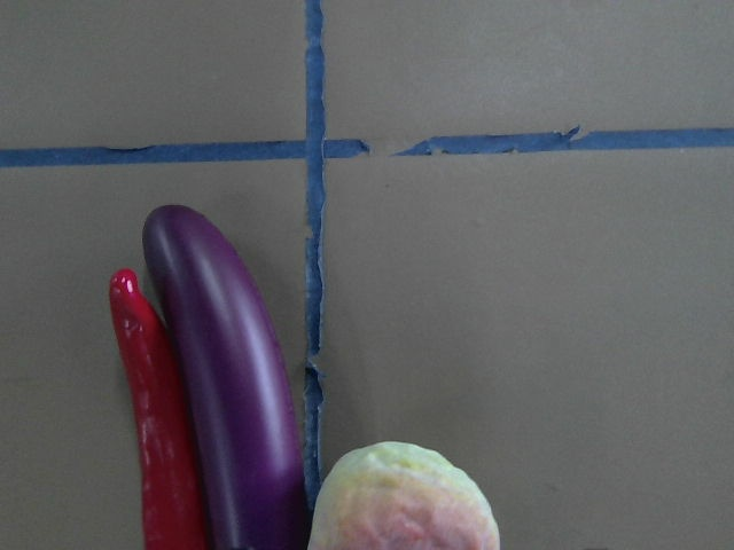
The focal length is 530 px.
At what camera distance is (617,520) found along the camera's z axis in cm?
23.6

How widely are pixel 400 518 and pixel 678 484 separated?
144 mm

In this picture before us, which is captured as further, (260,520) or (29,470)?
(29,470)

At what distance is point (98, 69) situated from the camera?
286 millimetres

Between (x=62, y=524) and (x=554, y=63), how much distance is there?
0.330 metres

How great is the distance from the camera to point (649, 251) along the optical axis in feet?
0.843

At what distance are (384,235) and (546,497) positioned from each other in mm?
142

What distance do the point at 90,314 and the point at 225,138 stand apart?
0.111 meters

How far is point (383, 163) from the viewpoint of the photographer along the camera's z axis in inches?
10.63

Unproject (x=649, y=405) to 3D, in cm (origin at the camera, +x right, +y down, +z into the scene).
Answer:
(13.0, 6.1, 24.5)

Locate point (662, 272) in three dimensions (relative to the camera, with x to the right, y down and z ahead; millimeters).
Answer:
(141, -1, 255)

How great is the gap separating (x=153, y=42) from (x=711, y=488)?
1.163 feet

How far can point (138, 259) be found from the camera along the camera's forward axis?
266 millimetres

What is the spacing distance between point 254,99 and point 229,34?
4.1cm

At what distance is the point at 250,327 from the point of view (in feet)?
0.720

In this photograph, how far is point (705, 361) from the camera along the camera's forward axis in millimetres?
247

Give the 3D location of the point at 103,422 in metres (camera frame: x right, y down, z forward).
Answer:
(-0.126, 0.071, 0.252)

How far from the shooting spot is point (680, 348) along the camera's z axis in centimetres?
24.9

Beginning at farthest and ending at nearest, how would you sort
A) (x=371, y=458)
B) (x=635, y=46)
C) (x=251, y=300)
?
(x=635, y=46) > (x=251, y=300) > (x=371, y=458)

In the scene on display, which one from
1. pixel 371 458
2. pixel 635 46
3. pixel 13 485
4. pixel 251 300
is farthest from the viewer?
pixel 635 46

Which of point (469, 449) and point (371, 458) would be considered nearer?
point (371, 458)

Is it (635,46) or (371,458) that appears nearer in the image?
(371,458)

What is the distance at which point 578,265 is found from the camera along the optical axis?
10.12 inches
